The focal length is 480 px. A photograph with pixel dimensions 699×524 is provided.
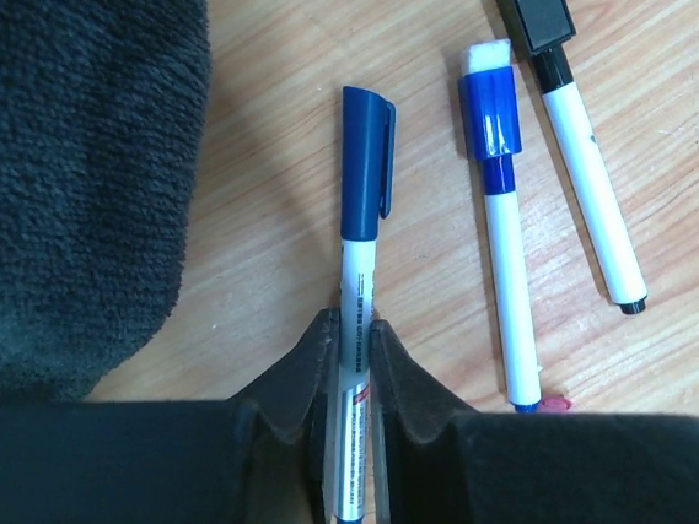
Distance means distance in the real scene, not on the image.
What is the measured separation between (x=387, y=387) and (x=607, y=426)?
5.7 cm

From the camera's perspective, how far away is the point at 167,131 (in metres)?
0.076

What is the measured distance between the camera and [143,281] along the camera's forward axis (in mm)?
79

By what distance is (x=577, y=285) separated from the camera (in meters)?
0.149

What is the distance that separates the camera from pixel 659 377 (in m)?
0.155

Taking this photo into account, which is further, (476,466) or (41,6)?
(41,6)

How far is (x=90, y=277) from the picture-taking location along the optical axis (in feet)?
0.240

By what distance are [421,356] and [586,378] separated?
0.055 meters

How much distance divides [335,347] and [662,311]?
0.353ft

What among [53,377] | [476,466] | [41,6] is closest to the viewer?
[476,466]

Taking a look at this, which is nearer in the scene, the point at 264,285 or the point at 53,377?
the point at 53,377

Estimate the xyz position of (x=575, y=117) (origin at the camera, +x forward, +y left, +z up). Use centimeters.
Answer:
(13.0, -6.2, 4.0)

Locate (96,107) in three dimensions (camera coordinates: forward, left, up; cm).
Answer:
(6.7, 3.5, 2.2)

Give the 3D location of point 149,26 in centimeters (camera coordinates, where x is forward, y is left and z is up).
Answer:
(7.1, 3.0, 3.5)

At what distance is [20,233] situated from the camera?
0.065 metres

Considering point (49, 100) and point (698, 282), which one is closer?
point (49, 100)

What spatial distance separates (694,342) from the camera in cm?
15.2

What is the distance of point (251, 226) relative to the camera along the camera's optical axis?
0.147m

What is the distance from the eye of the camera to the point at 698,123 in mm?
138

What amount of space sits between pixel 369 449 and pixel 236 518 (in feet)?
0.442

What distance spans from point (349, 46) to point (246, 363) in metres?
0.102

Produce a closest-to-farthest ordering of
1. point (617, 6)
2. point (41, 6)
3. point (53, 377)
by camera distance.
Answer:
1. point (41, 6)
2. point (53, 377)
3. point (617, 6)

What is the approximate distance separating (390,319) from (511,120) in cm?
6.9
